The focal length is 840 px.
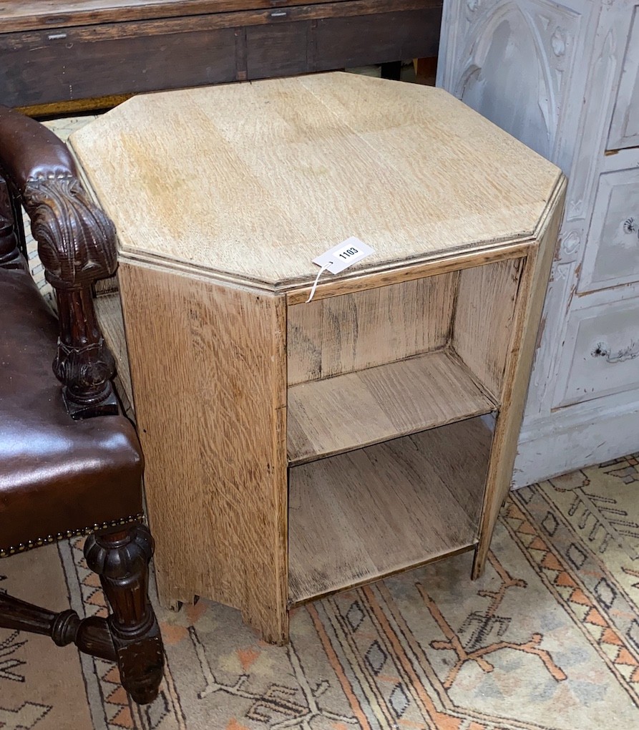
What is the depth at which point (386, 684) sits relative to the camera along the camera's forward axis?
53.6 inches

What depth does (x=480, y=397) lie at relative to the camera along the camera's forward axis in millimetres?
1356

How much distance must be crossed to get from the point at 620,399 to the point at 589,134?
0.63 meters

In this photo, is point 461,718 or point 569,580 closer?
point 461,718

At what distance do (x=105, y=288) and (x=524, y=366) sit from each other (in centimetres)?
77

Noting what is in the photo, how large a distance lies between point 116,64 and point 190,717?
1508 millimetres

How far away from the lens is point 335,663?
1.39m

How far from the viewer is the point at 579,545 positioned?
161 cm

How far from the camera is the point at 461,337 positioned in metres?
1.47

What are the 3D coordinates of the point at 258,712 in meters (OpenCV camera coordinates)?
(-0.10, 0.55, 1.31)

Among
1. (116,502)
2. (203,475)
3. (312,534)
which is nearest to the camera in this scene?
(116,502)

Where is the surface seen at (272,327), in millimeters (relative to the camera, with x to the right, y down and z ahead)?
(-58, -47, 1043)

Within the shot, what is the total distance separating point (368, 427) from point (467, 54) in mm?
746

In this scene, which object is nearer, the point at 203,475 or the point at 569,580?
the point at 203,475

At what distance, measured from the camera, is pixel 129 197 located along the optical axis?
3.81ft

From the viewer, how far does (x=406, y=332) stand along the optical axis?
1489mm

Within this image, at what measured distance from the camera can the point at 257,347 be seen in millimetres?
1072

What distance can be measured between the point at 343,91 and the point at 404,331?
0.44 metres

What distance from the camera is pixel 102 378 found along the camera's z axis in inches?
40.1

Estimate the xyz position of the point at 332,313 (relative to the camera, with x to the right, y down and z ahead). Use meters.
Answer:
(0.02, -0.09, 1.41)

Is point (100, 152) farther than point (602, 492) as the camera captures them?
No

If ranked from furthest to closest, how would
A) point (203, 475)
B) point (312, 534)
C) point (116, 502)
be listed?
1. point (312, 534)
2. point (203, 475)
3. point (116, 502)

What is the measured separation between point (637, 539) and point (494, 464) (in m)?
0.45
